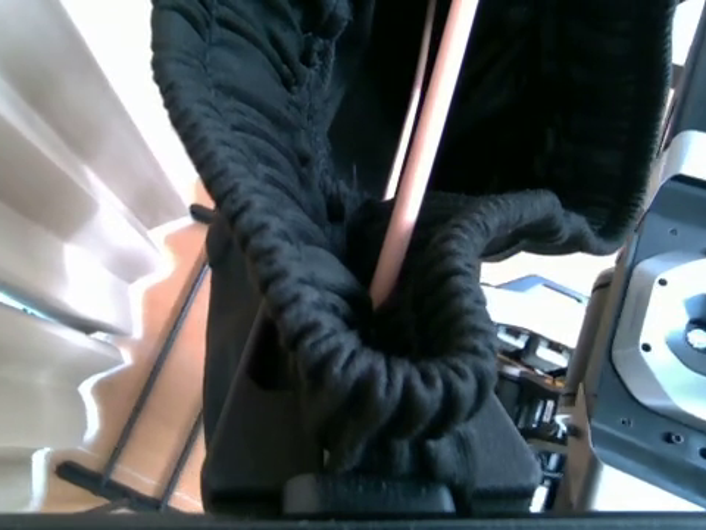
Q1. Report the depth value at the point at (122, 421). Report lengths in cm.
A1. Around 120.2 centimetres.

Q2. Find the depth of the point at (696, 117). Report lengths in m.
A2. The depth is 0.504 metres.

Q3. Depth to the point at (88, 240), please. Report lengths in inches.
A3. I'd say 38.8 inches.

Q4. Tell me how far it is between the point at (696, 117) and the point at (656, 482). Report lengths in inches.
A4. 13.6 inches

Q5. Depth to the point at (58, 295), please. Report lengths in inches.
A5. 34.1 inches.

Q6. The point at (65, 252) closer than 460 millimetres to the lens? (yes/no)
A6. no

